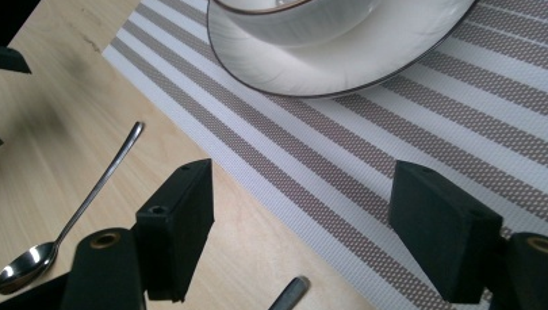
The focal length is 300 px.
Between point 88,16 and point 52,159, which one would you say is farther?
point 88,16

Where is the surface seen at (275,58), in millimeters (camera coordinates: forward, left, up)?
(211, -1, 69)

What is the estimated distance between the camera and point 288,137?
0.648ft

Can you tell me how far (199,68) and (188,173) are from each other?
18.6 centimetres

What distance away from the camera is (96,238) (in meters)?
0.065

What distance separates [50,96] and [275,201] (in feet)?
1.039

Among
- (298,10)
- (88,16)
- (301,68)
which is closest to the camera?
(298,10)

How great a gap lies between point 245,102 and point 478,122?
14.7 centimetres

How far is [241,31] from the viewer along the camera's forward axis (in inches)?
8.65

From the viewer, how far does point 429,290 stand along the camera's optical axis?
14.3cm

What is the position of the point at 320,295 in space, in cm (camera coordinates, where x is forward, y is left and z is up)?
(16.3, -2.6, -7.8)

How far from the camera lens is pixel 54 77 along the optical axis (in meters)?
0.348

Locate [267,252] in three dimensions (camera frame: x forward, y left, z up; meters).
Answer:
(0.182, 0.004, -0.060)

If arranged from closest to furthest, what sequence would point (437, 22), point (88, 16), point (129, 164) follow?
point (437, 22), point (129, 164), point (88, 16)

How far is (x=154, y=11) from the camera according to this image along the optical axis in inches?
11.92

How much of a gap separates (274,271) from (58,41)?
1.303 ft

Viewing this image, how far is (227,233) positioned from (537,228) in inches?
6.49

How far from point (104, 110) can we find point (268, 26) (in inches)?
8.63

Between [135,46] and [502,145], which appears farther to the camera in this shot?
[135,46]

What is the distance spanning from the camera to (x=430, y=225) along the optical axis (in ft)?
0.262

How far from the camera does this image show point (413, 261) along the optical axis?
0.149 m

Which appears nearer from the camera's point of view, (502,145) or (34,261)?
(502,145)

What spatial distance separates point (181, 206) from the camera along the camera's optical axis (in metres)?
0.073
